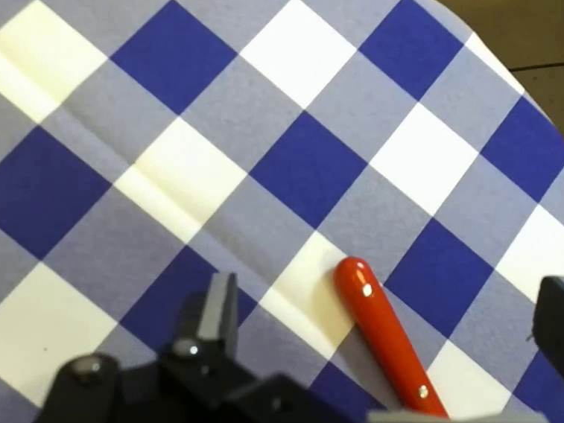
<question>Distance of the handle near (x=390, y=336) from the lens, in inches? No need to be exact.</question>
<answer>roughly 9 in</answer>
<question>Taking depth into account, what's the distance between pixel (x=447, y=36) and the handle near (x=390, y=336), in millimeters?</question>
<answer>roughly 164 mm</answer>
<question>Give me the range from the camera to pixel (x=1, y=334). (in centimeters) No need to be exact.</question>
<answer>roughly 22 cm</answer>
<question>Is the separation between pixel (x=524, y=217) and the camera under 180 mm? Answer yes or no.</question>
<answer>no</answer>
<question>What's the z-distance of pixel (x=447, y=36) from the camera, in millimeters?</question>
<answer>roughly 295 mm</answer>
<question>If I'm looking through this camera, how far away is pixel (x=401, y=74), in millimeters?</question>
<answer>roughly 284 mm</answer>
